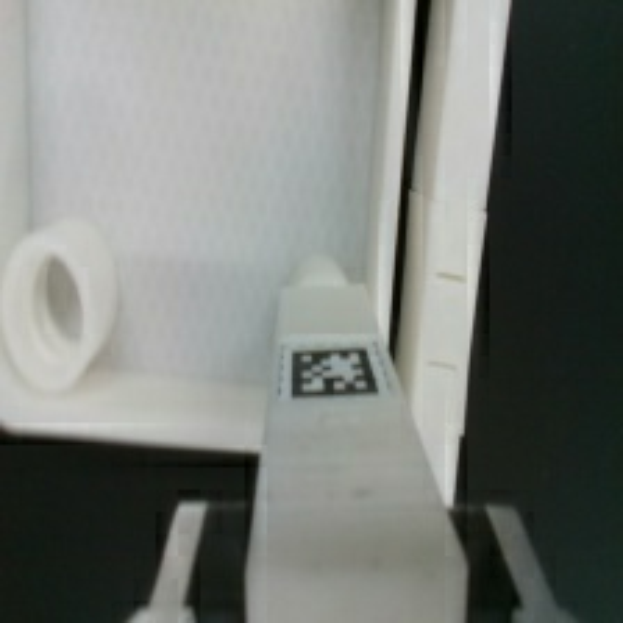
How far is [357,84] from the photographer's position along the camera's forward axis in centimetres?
18.0

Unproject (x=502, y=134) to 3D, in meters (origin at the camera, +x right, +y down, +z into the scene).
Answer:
(0.079, -0.041, 0.187)

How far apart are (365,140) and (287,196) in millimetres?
35

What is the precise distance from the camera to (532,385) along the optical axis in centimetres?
20.3

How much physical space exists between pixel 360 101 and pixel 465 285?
0.059m

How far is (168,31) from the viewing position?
17.3cm

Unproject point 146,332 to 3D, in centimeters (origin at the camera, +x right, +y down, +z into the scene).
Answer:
(-7.2, 0.6, 18.8)

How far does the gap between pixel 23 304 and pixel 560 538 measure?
9.47 inches

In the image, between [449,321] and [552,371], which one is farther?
[552,371]

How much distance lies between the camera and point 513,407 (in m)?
0.203

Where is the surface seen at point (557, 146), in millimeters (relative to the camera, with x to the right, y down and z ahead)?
(104, -39, 189)

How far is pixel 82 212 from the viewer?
0.180m

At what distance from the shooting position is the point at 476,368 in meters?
0.200

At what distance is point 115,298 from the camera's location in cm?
18.1

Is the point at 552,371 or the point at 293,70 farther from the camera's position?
the point at 552,371

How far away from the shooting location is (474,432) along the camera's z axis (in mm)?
204

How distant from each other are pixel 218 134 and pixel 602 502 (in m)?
0.203

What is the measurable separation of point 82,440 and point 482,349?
7.08 inches

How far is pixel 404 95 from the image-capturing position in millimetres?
156

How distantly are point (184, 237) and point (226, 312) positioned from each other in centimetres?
2.5

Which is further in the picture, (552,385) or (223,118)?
(552,385)
